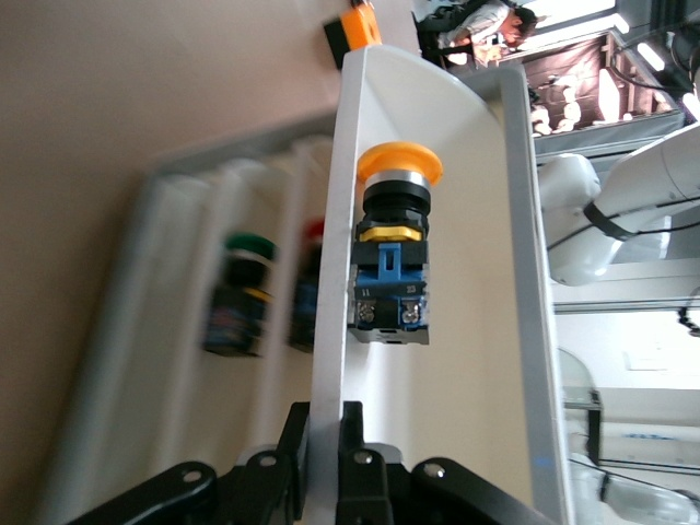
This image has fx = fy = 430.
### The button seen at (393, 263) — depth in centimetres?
16.7 cm

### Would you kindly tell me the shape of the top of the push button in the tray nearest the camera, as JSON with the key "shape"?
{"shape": "round"}

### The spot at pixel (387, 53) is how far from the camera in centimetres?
21.2 cm

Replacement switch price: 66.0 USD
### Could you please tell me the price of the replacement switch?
The replacement switch is priced at 66.0 USD.

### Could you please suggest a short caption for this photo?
Robot gripper holding a white tray

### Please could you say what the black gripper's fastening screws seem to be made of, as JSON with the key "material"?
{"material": "metal"}

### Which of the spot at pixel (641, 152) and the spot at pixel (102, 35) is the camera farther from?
the spot at pixel (641, 152)

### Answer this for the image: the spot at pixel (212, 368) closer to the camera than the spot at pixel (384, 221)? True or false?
false

